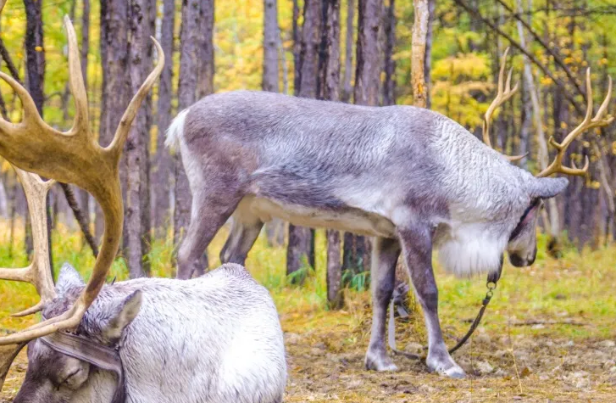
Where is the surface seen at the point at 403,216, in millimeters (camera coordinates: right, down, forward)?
(728, 117, 7632)

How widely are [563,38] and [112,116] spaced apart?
1558cm

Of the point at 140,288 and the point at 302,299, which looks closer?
the point at 140,288

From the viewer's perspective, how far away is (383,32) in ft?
65.3

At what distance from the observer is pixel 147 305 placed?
466cm

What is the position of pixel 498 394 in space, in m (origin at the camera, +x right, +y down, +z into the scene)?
(1.25, 1.28, 6.63)

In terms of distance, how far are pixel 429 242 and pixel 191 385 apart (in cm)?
338

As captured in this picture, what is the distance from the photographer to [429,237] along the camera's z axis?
25.1ft

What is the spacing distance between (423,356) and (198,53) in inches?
234

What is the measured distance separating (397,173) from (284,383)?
2920 mm

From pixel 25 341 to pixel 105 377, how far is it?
44 centimetres

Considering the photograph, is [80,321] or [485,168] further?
[485,168]

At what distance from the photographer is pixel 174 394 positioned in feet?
15.1

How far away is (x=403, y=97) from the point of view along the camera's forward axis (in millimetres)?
27105

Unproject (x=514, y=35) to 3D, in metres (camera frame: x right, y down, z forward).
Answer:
(4.64, -3.74, 22.69)

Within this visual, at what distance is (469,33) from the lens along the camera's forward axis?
20503 mm

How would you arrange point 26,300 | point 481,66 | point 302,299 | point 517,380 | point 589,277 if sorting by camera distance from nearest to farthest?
1. point 517,380
2. point 26,300
3. point 302,299
4. point 589,277
5. point 481,66

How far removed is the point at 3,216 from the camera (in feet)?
109

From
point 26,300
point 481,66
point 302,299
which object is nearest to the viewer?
point 26,300

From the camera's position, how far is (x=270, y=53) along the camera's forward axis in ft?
51.9

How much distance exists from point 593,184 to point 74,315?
21.2 metres

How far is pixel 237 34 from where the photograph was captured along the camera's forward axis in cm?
4320

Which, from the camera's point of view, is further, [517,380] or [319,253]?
[319,253]
